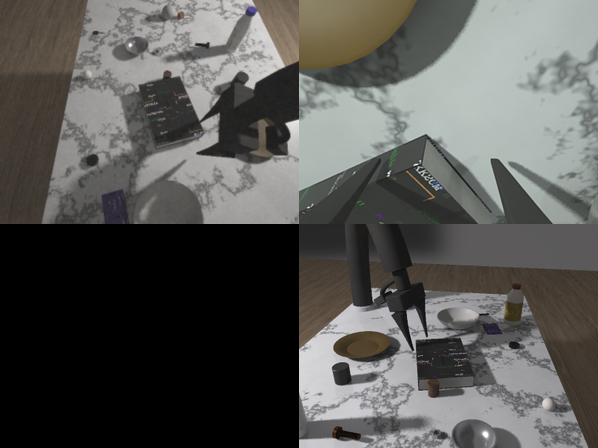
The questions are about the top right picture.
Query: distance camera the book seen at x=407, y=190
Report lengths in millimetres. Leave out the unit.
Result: 155
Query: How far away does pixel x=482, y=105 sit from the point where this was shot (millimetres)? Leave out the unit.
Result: 147
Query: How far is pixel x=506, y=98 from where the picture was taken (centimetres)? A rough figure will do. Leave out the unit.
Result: 14
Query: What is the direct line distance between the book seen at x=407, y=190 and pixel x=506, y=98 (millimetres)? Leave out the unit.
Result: 104
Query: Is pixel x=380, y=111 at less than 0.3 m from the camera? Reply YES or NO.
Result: YES
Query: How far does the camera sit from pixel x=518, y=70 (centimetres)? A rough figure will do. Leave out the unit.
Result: 13
